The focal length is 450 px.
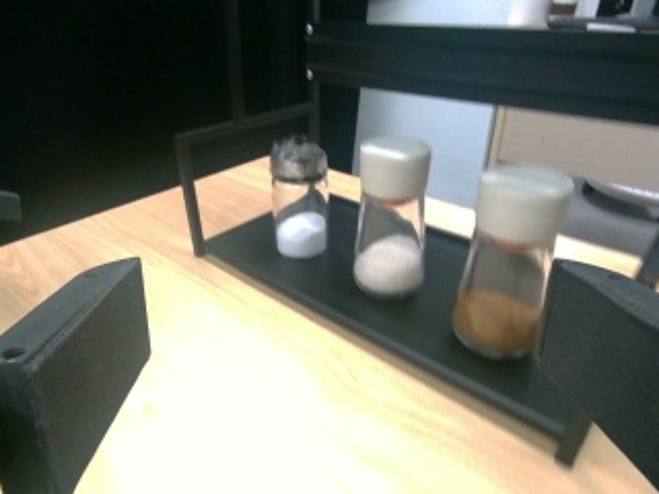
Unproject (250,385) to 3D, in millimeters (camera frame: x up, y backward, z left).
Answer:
(-116, -369, 66)

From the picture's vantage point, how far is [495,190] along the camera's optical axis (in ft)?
0.937

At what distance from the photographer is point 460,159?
1.850m

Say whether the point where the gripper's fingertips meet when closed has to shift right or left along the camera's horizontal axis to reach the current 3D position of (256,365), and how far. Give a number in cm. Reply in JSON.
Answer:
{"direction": "left", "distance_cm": 6.6}

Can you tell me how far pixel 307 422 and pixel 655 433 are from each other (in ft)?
0.955

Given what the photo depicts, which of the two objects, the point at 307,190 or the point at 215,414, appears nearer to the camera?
the point at 215,414

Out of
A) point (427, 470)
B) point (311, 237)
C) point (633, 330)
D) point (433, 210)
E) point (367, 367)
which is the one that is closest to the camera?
point (633, 330)

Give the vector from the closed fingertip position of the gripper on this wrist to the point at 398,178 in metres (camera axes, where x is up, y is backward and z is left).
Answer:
(0.060, -0.239, -0.051)

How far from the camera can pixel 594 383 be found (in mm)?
84

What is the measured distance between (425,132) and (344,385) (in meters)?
1.626

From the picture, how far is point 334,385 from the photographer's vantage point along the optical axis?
1.210ft

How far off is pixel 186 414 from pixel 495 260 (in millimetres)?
256

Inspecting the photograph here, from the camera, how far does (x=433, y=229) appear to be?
21.58 inches

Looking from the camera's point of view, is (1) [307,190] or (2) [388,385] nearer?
(2) [388,385]

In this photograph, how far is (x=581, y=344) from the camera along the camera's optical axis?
0.086 meters

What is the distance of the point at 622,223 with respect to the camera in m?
2.040

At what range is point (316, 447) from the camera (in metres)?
0.316

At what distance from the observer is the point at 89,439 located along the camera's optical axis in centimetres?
7.0

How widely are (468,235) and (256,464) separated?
38.4 cm

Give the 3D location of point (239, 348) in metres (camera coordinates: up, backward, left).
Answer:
(-0.094, -0.409, 0.083)

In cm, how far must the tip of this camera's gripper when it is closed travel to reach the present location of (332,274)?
37.2

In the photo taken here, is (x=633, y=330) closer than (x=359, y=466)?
Yes

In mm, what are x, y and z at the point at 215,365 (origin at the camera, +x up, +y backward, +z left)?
(-105, -390, 101)

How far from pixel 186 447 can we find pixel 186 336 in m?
0.128

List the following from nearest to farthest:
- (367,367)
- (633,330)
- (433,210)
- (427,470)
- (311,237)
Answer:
(633,330) → (427,470) → (367,367) → (311,237) → (433,210)

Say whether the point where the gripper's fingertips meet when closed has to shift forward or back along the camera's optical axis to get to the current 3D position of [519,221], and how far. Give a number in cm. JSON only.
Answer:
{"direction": "forward", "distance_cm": 17.2}

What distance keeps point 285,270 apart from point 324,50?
0.241m
